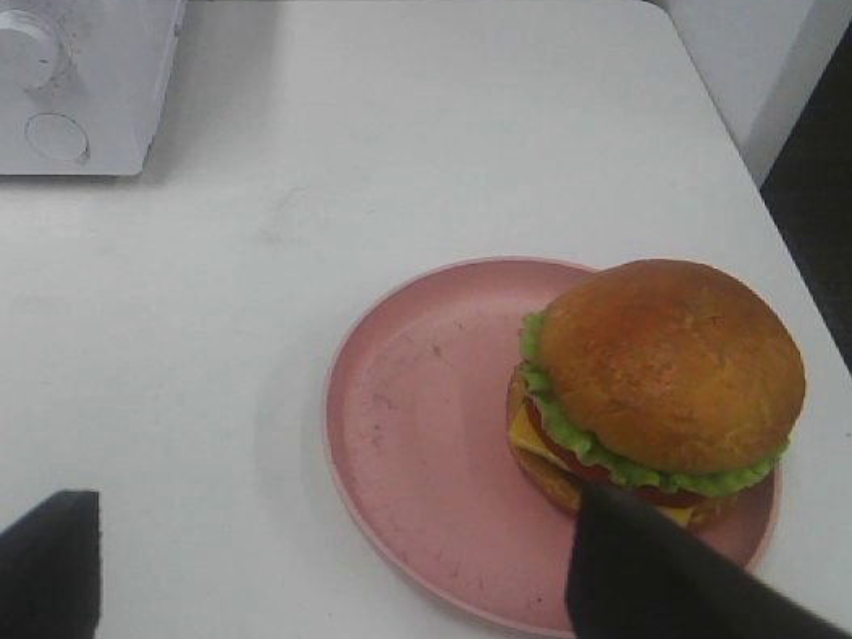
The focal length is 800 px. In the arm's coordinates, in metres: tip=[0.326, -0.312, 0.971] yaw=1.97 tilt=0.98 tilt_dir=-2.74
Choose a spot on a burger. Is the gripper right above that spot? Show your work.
Burger: at (657, 384)
Where the gripper would land: below the picture
Gap right in the picture ≈ 0.125 m
Gap up in the picture ≈ 0.117 m
Picture right, in the arm's axes = (cos(yaw), sin(yaw)) = (cos(1.97), sin(1.97)) = (-0.389, 0.921)
Picture up, in the arm's axes = (-sin(yaw), cos(yaw)) = (-0.921, -0.389)
Move = gap right * picture right + gap up * picture up = 0.125 * (-0.389, 0.921) + 0.117 * (-0.921, -0.389) = (-0.156, 0.070) m
Target = tip + move = (0.326, -0.312) + (-0.156, 0.070) = (0.170, -0.242) m
Distance to move = sqrt((-0.156)^2 + 0.070^2) = 0.171 m
Lined up (within 0.02 m)? 0.171 >= 0.02, so no
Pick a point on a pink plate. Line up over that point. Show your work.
Pink plate: at (430, 481)
Where the gripper would land: below the picture
Gap right in the picture ≈ 0.050 m
Gap up in the picture ≈ 0.119 m
Picture right, in the arm's axes = (cos(yaw), sin(yaw)) = (cos(1.97), sin(1.97)) = (-0.389, 0.921)
Picture up, in the arm's axes = (-sin(yaw), cos(yaw)) = (-0.921, -0.389)
Move = gap right * picture right + gap up * picture up = 0.050 * (-0.389, 0.921) + 0.119 * (-0.921, -0.389) = (-0.129, 0.000) m
Target = tip + move = (0.326, -0.312) + (-0.129, 0.000) = (0.197, -0.312) m
Distance to move = sqrt((-0.129)^2 + 0.000^2) = 0.129 m
Already lined up (within 0.02 m)? 0.129 >= 0.02, so no
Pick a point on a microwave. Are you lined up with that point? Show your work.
Microwave: at (25, 76)
Where the gripper would land: below the picture
Gap right in the picture ≈ -0.163 m
Gap up in the picture ≈ 0.326 m
Picture right, in the arm's axes = (cos(yaw), sin(yaw)) = (cos(1.97), sin(1.97)) = (-0.389, 0.921)
Picture up, in the arm's axes = (-sin(yaw), cos(yaw)) = (-0.921, -0.389)
Move = gap right * picture right + gap up * picture up = -0.163 * (-0.389, 0.921) + 0.326 * (-0.921, -0.389) = (-0.237, -0.277) m
Target = tip + move = (0.326, -0.312) + (-0.237, -0.277) = (0.089, -0.589) m
Distance to move = sqrt((-0.237)^2 + (-0.277)^2) = 0.365 m
Lined up (within 0.02 m)? 0.365 >= 0.02, so no
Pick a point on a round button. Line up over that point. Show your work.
Round button: at (57, 136)
Where the gripper would land: below the picture
Gap right in the picture ≈ -0.162 m
Gap up in the picture ≈ 0.339 m
Picture right, in the arm's axes = (cos(yaw), sin(yaw)) = (cos(1.97), sin(1.97)) = (-0.389, 0.921)
Picture up, in the arm's axes = (-sin(yaw), cos(yaw)) = (-0.921, -0.389)
Move = gap right * picture right + gap up * picture up = -0.162 * (-0.389, 0.921) + 0.339 * (-0.921, -0.389) = (-0.249, -0.281) m
Target = tip + move = (0.326, -0.312) + (-0.249, -0.281) = (0.077, -0.593) m
Distance to move = sqrt((-0.249)^2 + (-0.281)^2) = 0.375 m
Already lined up (within 0.02 m)? 0.375 >= 0.02, so no
